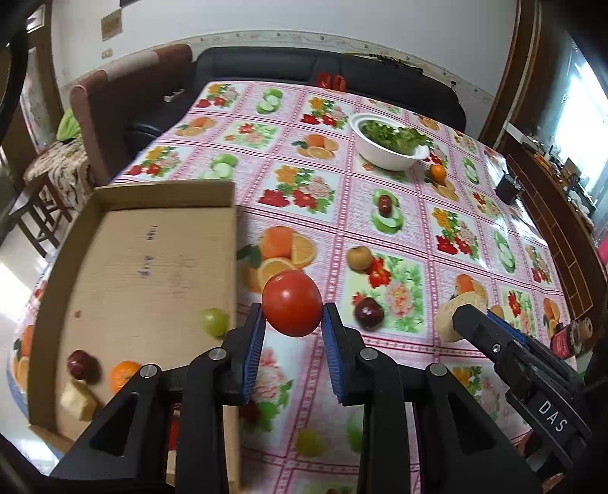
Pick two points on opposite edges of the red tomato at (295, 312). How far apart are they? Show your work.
Physical size ≈ 3.5 cm
Endpoints: (279, 273), (305, 335)
Apparent size = √((305 - 279)² + (335 - 273)²) = 67 px
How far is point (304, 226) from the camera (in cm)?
27.4
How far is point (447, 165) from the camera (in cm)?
41.5
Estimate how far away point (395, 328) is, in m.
0.205
